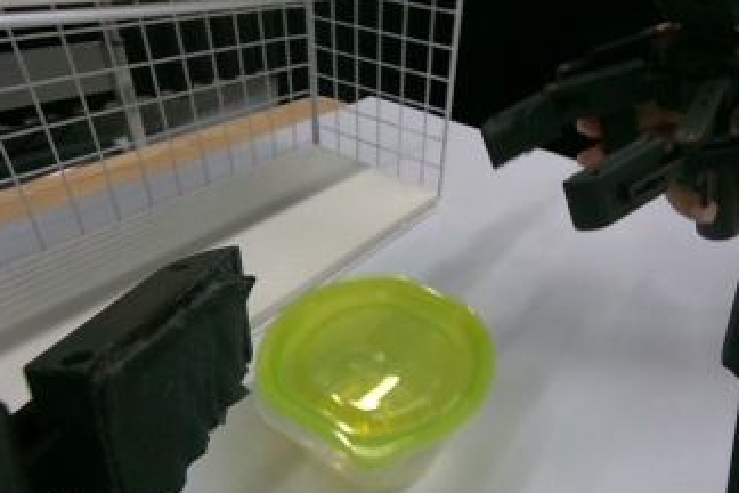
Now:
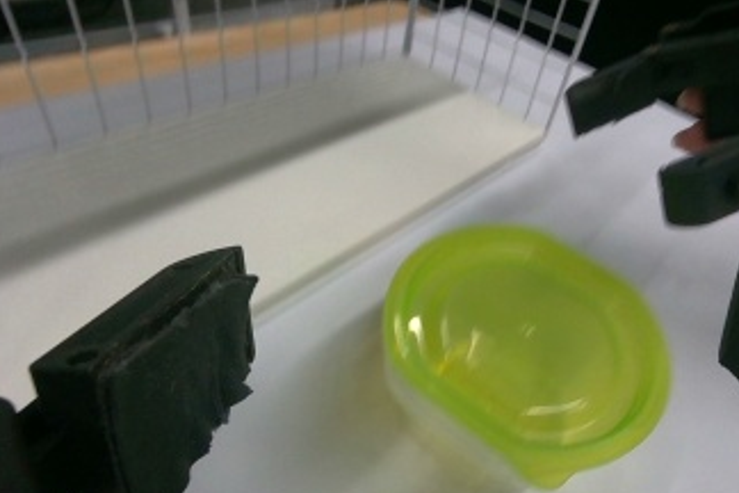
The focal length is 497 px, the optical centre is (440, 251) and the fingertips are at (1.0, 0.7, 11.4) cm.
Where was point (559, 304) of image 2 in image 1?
[410, 330]
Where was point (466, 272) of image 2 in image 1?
[331, 319]
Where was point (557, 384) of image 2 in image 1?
[403, 391]
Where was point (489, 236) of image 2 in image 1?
[352, 286]
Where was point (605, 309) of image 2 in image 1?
[447, 325]
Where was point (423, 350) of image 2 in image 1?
[294, 389]
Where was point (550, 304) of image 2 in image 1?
[402, 332]
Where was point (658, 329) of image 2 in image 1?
[486, 331]
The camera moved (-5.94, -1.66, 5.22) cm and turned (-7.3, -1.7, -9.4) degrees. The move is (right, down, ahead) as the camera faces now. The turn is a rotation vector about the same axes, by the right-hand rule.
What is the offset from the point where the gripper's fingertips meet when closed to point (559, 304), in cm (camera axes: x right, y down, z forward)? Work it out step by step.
Same point in image 1: (410, 330)
Lens distortion: small
With the camera's turn undone = (410, 330) rotated by (7.3, 1.7, 9.4) degrees = (418, 262)
Shift in x = 418 - 559 = -141 px
Pixels from centre = 418 - 440 = -22 px
Depth = (focal length * move right - pixels from centre * move ahead) / shift = (497 * (-5.94) - (-22) * 5.22) / (-141) = (-2952.18 - (-114.84)) / (-141) = -2837.34 / (-141) = 20.1 cm
Right of the camera = (x - centre x) * depth / focal length = (559 - 440) * 20.1 / 497 = 4.8 cm
Down from the camera = (y - centre y) * depth / focal length = (304 - 251) * 20.1 / 497 = 2.1 cm
From the fingertips = (right, down, depth) - fingertips = (4.8, 2.1, 20.1) - (1.0, 0.7, 11.4) = (3.8, 1.4, 8.7) cm
Would closing now pinch that exact spot? no
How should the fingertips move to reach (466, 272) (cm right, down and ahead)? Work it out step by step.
Same point in image 1: (331, 319)
Lens distortion: small
With the camera's turn undone = (331, 319) rotated by (7.3, 1.7, 9.4) degrees = (343, 238)
Shift in x = 343 - 466 = -123 px
Pixels from centre = 343 - 440 = -97 px
Depth = (focal length * move right - pixels from centre * move ahead) / shift = (497 * (-5.94) - (-97) * 5.22) / (-123) = (-2952.18 - (-506.34)) / (-123) = -2445.84 / (-123) = 19.9 cm
Right of the camera = (x - centre x) * depth / focal length = (466 - 440) * 19.9 / 497 = 1.0 cm
Down from the camera = (y - centre y) * depth / focal length = (272 - 251) * 19.9 / 497 = 0.8 cm
From the fingertips = (right, down, depth) - fingertips = (1.0, 0.8, 19.9) - (1.0, 0.7, 11.4) = (0.0, 0.1, 8.5) cm
Would closing now pinch that exact spot? no
